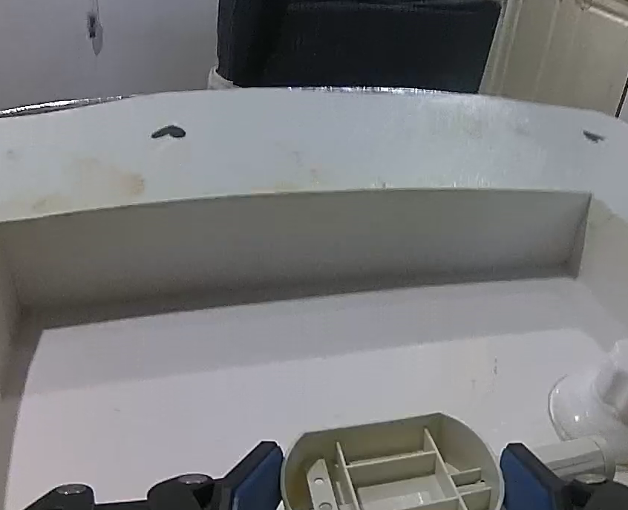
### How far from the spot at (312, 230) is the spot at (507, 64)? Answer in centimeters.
~246.2 cm

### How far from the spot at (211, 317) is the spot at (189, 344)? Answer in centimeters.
~1.9 cm

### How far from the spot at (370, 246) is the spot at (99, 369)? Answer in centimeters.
~13.8 cm

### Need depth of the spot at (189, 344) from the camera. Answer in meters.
0.233 m, roughly.

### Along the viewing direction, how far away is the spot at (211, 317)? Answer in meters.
It's roughly 0.248 m from the lens.

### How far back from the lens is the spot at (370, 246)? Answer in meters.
0.270 m or so.

